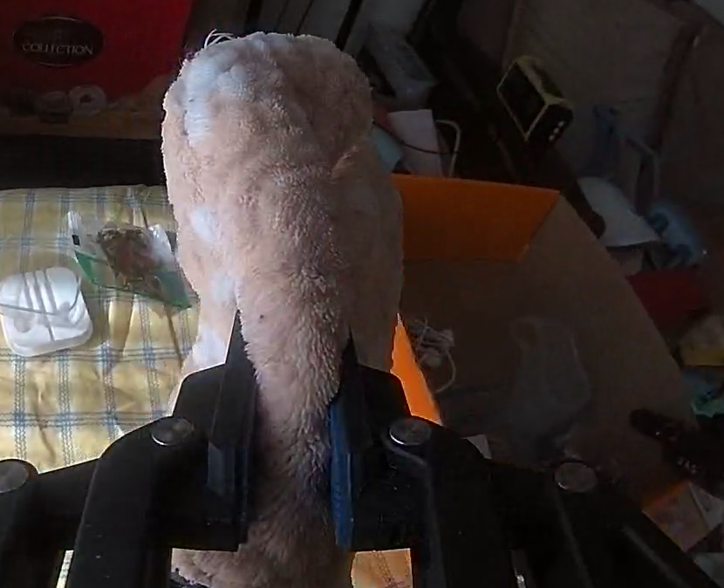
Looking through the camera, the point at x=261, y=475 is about 9cm away.
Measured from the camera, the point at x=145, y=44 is 58cm away.
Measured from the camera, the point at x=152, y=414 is 32cm away.
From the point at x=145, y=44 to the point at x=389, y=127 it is 47cm.
